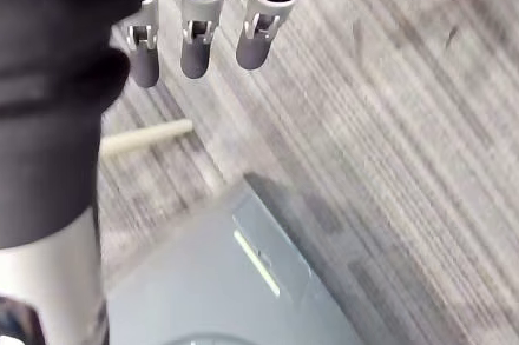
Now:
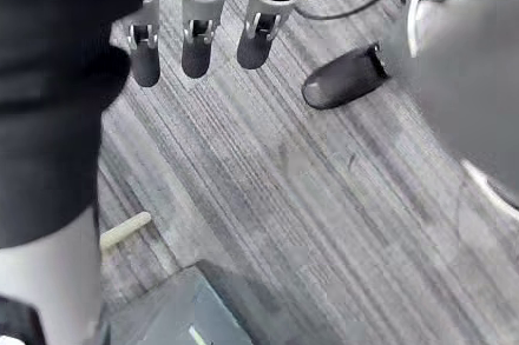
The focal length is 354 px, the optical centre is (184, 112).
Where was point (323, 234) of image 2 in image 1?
[404, 136]
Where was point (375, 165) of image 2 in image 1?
[486, 40]
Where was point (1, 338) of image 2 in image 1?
on the gripper
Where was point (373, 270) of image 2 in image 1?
[468, 178]
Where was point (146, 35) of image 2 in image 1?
on the gripper
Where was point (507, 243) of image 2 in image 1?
out of view
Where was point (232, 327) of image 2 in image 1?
[284, 242]
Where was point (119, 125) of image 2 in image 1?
hidden
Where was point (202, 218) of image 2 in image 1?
[250, 123]
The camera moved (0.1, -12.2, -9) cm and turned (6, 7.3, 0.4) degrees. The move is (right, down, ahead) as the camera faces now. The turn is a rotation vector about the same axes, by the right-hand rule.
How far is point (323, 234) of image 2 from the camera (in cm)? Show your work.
Same point in image 1: (404, 136)
Lens distortion: small
With the camera's turn undone = (404, 136) rotated by (-6, -7.3, -0.4) degrees = (348, 170)
Parallax in y = 170 − 234 = -64 px
Pixels from centre = 170 − 112 = 58 px
Depth = (focal length × move down − pixels from centre × move ahead) / parallax = (354 × (-12.2) − 58 × (-9)) / (-64) = (-4318.8 − (-522)) / (-64) = -3796.8 / (-64) = 59.3 cm
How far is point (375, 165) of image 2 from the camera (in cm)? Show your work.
Same point in image 1: (486, 40)
Lens distortion: small
With the camera's turn undone = (486, 40) rotated by (-6, -7.3, -0.4) degrees = (411, 81)
Parallax in y = 81 − 165 = -84 px
Pixels from centre = 81 − 112 = -31 px
Depth = (focal length × move down − pixels from centre × move ahead) / parallax = (354 × (-12.2) − (-31) × (-9)) / (-84) = (-4318.8 − 279) / (-84) = -4597.8 / (-84) = 54.7 cm
